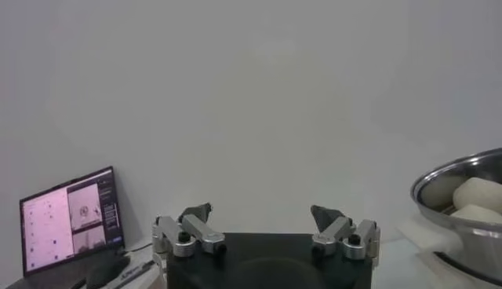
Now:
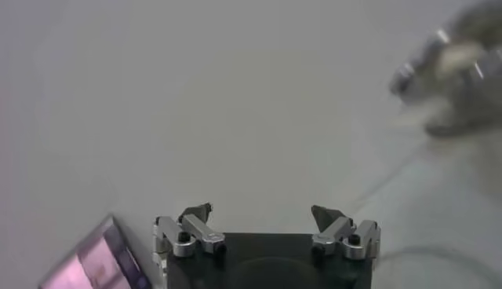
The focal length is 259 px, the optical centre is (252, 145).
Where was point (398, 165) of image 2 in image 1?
[385, 239]
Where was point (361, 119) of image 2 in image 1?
[371, 186]
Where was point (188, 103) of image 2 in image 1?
[224, 102]
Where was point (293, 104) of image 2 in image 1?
[318, 145]
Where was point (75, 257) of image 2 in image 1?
[64, 191]
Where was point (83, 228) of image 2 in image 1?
[81, 168]
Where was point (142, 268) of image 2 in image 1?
[121, 228]
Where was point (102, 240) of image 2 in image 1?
[95, 187]
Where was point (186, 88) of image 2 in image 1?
[228, 87]
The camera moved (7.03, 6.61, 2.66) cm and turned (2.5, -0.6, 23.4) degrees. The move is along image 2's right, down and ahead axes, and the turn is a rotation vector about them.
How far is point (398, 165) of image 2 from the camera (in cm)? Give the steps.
Same point in image 1: (385, 239)
Lens distortion: small
Corrected for the turn = (385, 239) rotated by (-2.5, 0.6, -23.4) degrees = (419, 190)
Shift in y = 190 − 165 = 25 px
Pixels from centre = 190 − 145 = 45 px
Depth = (focal length × move down − pixels from centre × move ahead) ÷ shift = (259 × 6.61 − 45 × 2.66) ÷ 25 = (1711.99 − 119.7) ÷ 25 = 1592.29 ÷ 25 = 63.7 cm
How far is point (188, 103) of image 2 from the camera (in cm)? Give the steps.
Same point in image 1: (224, 102)
Lens distortion: small
Corrected for the turn = (224, 102) rotated by (-2.5, 0.6, -23.4) degrees = (214, 127)
Shift in x = 214 − 188 = 26 px
Pixels from centre = 214 − 252 = -38 px
Depth = (focal length × move right − pixels from centre × move ahead) ÷ shift = (259 × 7.03 − (-38) × 2.66) ÷ 26 = (1820.77 − (-101.08)) ÷ 26 = 1921.85 ÷ 26 = 73.9 cm
